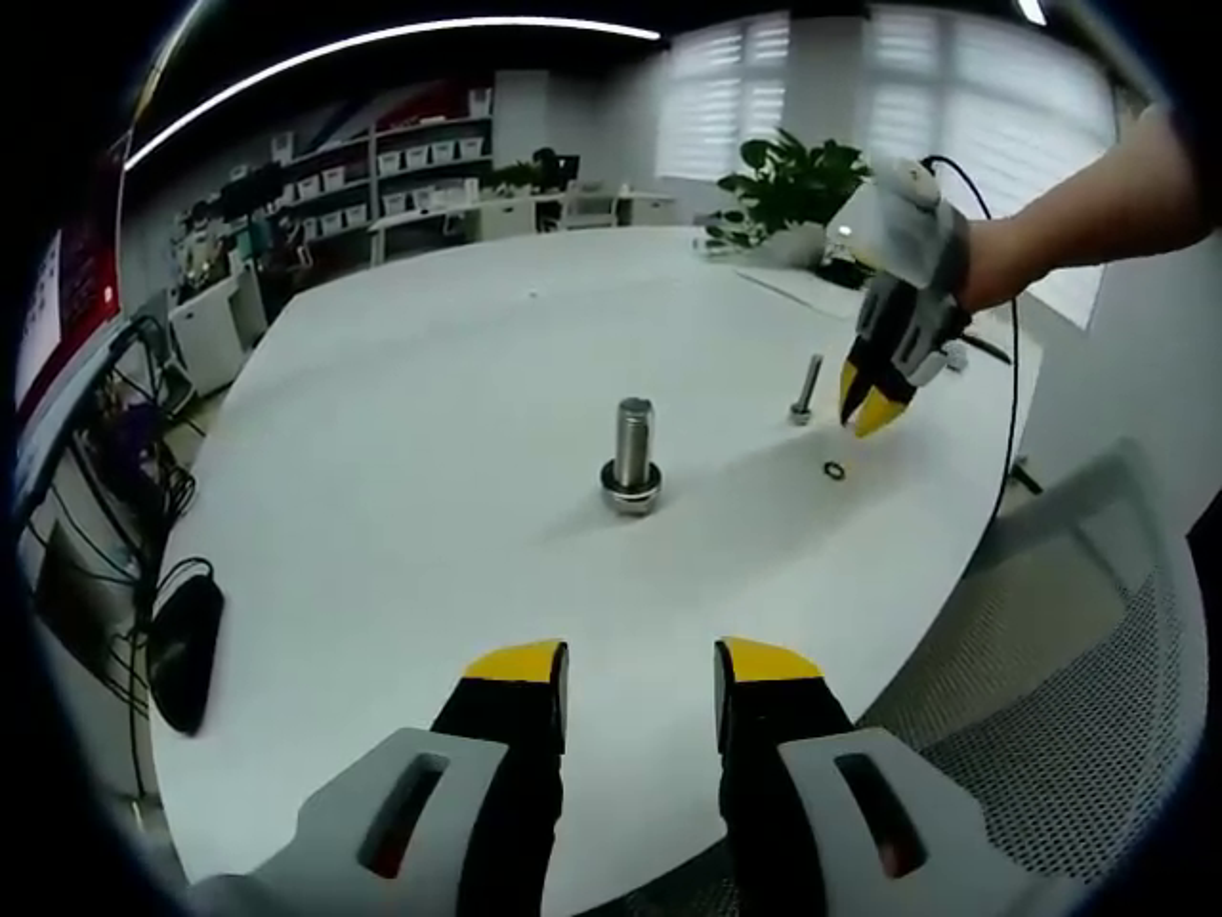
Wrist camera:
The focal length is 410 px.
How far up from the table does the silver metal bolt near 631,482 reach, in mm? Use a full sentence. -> The silver metal bolt near 631,482 stands 68 mm high.
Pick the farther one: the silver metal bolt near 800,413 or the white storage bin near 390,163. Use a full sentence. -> Of the silver metal bolt near 800,413 and the white storage bin near 390,163, the more distant from the viewpoint is the white storage bin.
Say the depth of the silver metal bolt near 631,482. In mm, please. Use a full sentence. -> The range from the camera to the silver metal bolt near 631,482 is 233 mm.
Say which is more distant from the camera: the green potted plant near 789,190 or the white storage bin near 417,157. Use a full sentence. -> Of the two, the green potted plant near 789,190 and the white storage bin near 417,157, the farther is the white storage bin.
